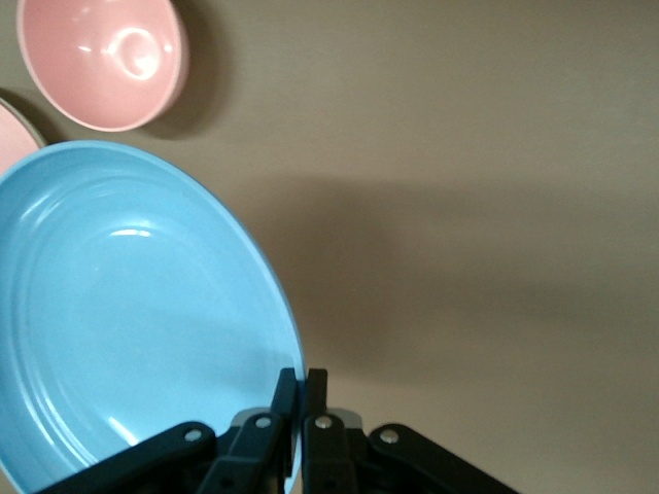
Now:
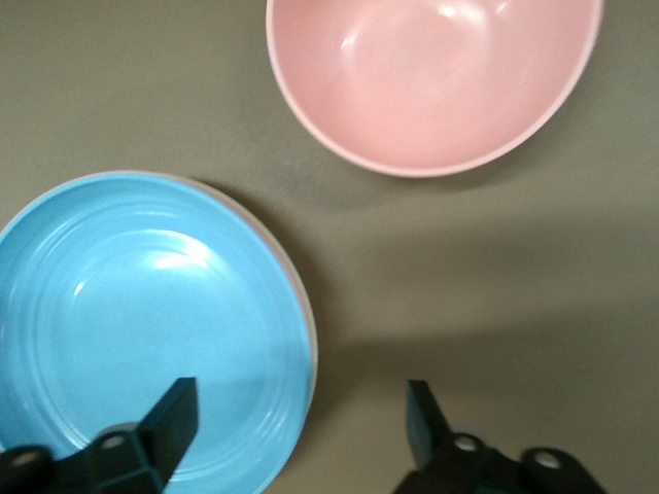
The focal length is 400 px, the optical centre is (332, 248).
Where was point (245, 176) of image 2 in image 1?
[38, 98]
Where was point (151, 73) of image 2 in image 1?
out of view
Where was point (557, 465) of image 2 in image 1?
on the gripper
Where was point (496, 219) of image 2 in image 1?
[175, 160]
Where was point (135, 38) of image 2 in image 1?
out of view
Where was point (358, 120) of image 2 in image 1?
[91, 86]
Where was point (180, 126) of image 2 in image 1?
out of view
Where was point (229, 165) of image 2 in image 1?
[28, 88]
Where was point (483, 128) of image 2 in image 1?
[150, 109]
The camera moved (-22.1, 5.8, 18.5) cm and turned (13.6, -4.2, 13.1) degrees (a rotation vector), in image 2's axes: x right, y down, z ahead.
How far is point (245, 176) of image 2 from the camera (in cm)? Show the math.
In image 1: (38, 98)
Lens distortion: small
Without the rotation = (38, 98) rotated by (-13.6, 4.2, -13.1) degrees = (77, 263)
Parallax in x = 77 - 245 = -168 px
Pixels from centre = 77 - 332 = -255 px
Depth = (focal length * move right - pixels from centre * move ahead) / parallax = (400 * (-22.1) - (-255) * 18.5) / (-168) = (-8840 - (-4717.5)) / (-168) = -4122.5 / (-168) = 24.5 cm
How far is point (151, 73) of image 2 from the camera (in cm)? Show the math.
In image 1: out of view, so can't triangulate
Estimated depth ≈ 24.1 cm
